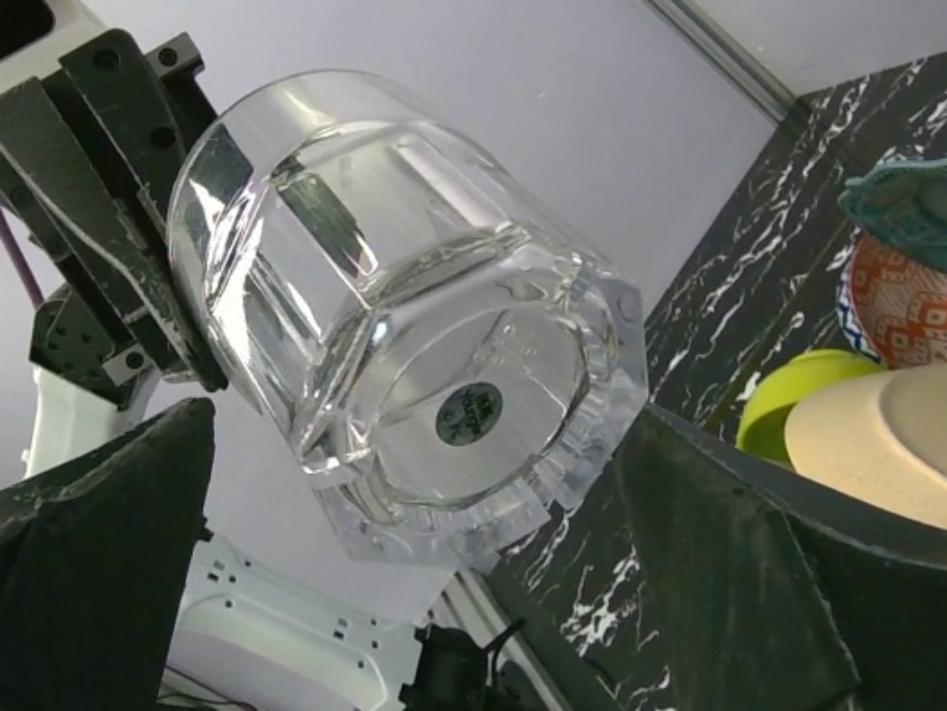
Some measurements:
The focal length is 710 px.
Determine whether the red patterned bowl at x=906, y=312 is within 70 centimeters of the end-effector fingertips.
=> Yes.
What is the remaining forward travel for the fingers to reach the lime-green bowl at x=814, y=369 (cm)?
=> Approx. 17.0 centimeters.
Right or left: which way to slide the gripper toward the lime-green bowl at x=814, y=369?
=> Right, as far as I can tell.
